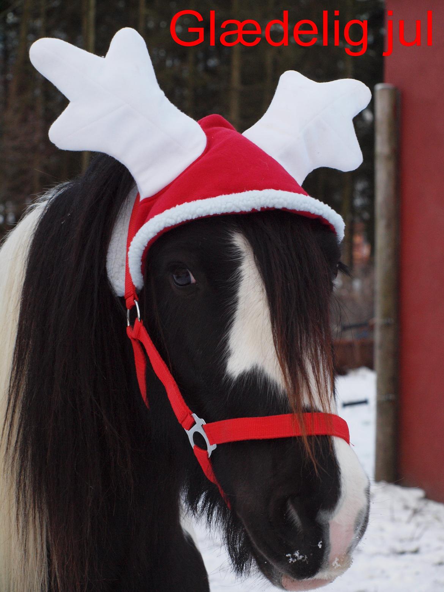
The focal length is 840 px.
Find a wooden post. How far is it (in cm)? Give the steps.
Position in the image: (386, 282)
Edge pixels: (386, 84), (386, 481)
Span in pixels = 481 - 84 = 397 px
Real span ≈ 142.1 cm
Distance from the camera = focal length * real span / span in pixels = 840 * 142.1 / 397 = 300.7 cm
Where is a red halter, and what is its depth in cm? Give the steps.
Position in the image: (224, 425)
Edge pixels: (127, 333), (347, 442)
Span in pixels = sqrt((347 - 127)^2 + (442 - 333)^2) = 246 px
Real span ≈ 33.5 cm
Distance from the camera = focal length * real span / span in pixels = 840 * 33.5 / 246 = 114.4 cm
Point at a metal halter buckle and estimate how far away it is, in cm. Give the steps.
Position in the image: (201, 432)
Edge pixels: (191, 414), (211, 455)
Span in pixels = sqrt((211 - 191)^2 + (455 - 414)^2) = 46 px
Real span ≈ 6.4 cm
Distance from the camera = focal length * real span / span in pixels = 840 * 6.4 / 46 = 116.9 cm
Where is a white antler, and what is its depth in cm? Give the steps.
Position in the image: (119, 109)
Edge pixels: (40, 39), (183, 169)
Span in pixels = sqrt((183 - 40)^2 + (169 - 39)^2) = 193 px
Real span ≈ 27.8 cm
Distance from the camera = focal length * real span / span in pixels = 840 * 27.8 / 193 = 121.0 cm
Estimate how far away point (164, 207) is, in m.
1.170
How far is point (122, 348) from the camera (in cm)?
127.5
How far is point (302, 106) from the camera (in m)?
1.360
